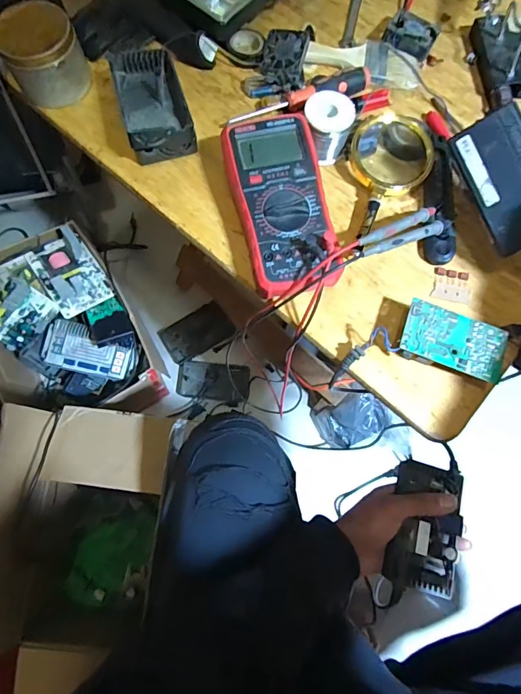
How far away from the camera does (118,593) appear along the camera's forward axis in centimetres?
67.2

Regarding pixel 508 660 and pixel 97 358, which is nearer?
pixel 508 660

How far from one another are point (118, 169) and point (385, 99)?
326mm

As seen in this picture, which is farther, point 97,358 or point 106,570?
point 97,358

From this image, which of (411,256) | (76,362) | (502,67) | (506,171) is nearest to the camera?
(506,171)

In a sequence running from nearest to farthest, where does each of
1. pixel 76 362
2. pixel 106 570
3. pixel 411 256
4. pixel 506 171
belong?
pixel 506 171 → pixel 411 256 → pixel 106 570 → pixel 76 362

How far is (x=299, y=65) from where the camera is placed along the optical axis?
490 mm

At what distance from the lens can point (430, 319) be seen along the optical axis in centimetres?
39.1

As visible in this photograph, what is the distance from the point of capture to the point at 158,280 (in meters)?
1.027

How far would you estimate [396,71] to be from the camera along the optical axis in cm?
50.2

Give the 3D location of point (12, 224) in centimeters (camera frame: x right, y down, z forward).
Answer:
(-62.2, -30.8, 104.6)

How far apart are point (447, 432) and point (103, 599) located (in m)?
0.612

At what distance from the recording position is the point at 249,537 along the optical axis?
0.425 metres

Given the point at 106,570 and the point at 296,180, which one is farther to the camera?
the point at 106,570

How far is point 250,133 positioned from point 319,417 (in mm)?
627

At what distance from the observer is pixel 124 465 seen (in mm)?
594

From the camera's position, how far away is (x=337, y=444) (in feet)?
2.867

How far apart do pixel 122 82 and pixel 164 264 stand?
562mm

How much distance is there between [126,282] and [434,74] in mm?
758

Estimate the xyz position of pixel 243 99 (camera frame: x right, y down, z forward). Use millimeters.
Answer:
(-20, -297, 500)

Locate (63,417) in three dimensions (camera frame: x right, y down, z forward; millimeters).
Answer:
(-301, 107, 637)

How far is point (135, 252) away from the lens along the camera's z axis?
1011mm

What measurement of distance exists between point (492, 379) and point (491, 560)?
0.931 m
